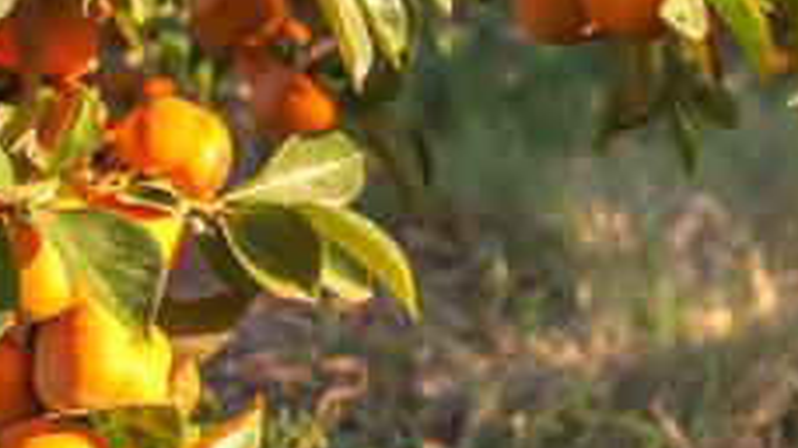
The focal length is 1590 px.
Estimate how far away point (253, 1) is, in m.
1.053
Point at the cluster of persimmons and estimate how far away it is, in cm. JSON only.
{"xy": [50, 295], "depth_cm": 76.0}
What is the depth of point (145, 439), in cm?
81.0
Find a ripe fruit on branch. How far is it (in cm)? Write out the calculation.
Pixel: (99, 362)
Edge pixels: (33, 355), (169, 369)
Apparent size = sqrt((169 - 33)^2 + (369 - 355)^2) = 137 px
Physical size ≈ 6.7 cm
Depth = focal length * physical size / apparent size = 1590 * 6.7 / 137 = 77.8 cm
